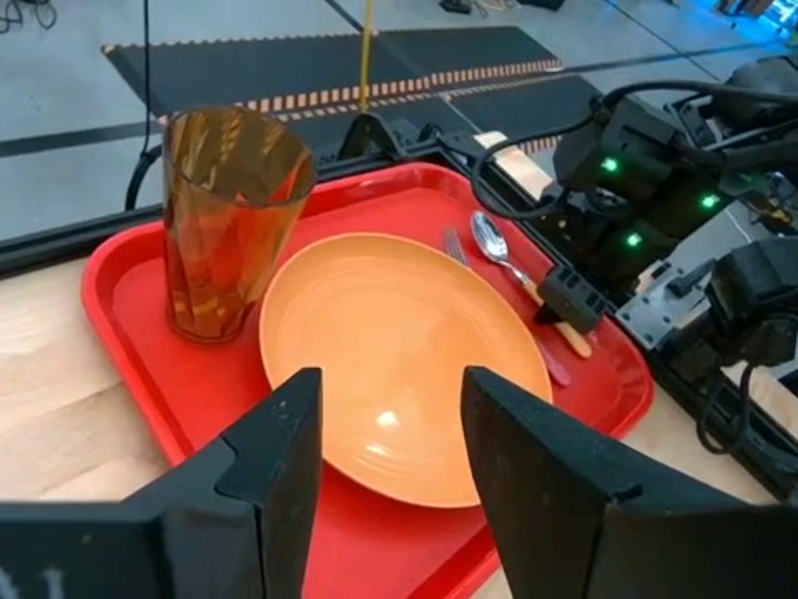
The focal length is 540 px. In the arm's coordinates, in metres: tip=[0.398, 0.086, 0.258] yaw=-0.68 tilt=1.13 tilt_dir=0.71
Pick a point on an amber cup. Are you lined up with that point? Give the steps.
Amber cup: at (241, 175)
Where the gripper would land if lowered vertically: below the picture
Error right in the picture ≈ -0.033 m
Error up in the picture ≈ 0.242 m
Picture right, in the arm's axes = (cos(yaw), sin(yaw)) = (cos(-0.68), sin(-0.68)) = (0.778, -0.629)
Picture up, in the arm's axes = (-sin(yaw), cos(yaw)) = (0.629, 0.778)
Move = error right × picture right + error up × picture up = -0.033 × (0.778, -0.629) + 0.242 × (0.629, 0.778) = (0.127, 0.209) m
New position = tip + move = (0.398, 0.086) + (0.127, 0.209) = (0.525, 0.295) m
Distance to move = √(0.127² + 0.209²) = 0.245 m
Lined up (within 0.02 m)? 0.245 ≥ 0.02, so no
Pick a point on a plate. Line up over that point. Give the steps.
Plate: at (381, 313)
Where the gripper would land if lowered vertically: below the picture
Error right in the picture ≈ 0.114 m
Error up in the picture ≈ 0.255 m
Picture right, in the arm's axes = (cos(yaw), sin(yaw)) = (cos(-0.68), sin(-0.68)) = (0.778, -0.629)
Picture up, in the arm's axes = (-sin(yaw), cos(yaw)) = (0.629, 0.778)
Move = error right × picture right + error up × picture up = 0.114 × (0.778, -0.629) + 0.255 × (0.629, 0.778) = (0.249, 0.127) m
New position = tip + move = (0.398, 0.086) + (0.249, 0.127) = (0.647, 0.213) m
Distance to move = √(0.249² + 0.127²) = 0.280 m
Lined up before the move (within 0.02 m)? 0.280 ≥ 0.02, so no
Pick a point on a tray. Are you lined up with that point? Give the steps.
Tray: at (393, 549)
Where the gripper would land if lowered vertically: below the picture
Error right in the picture ≈ 0.120 m
Error up in the picture ≈ 0.060 m
Picture right, in the arm's axes = (cos(yaw), sin(yaw)) = (cos(-0.68), sin(-0.68)) = (0.778, -0.629)
Picture up, in the arm's axes = (-sin(yaw), cos(yaw)) = (0.629, 0.778)
Move = error right × picture right + error up × picture up = 0.120 × (0.778, -0.629) + 0.060 × (0.629, 0.778) = (0.131, -0.029) m
New position = tip + move = (0.398, 0.086) + (0.131, -0.029) = (0.529, 0.057) m
Distance to move = √(0.131² + (-0.029)²) = 0.134 m
Lined up (within 0.02 m)? 0.134 ≥ 0.02, so no
